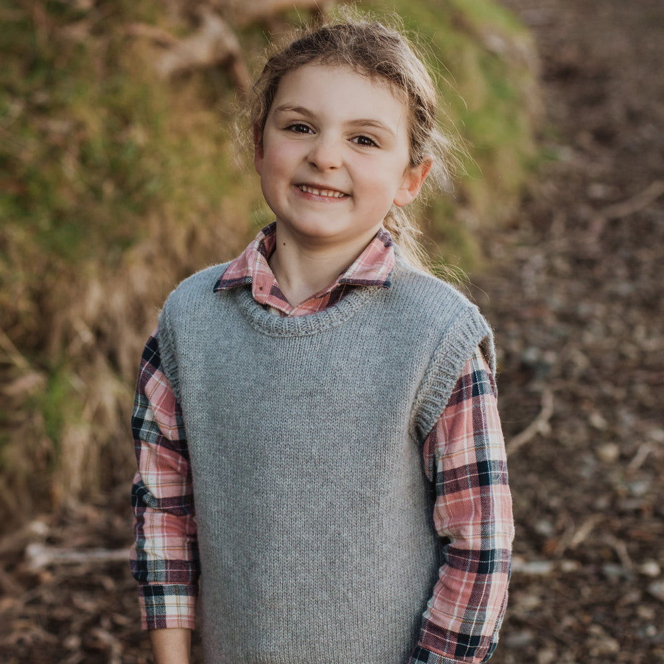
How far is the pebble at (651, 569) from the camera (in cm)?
263.7
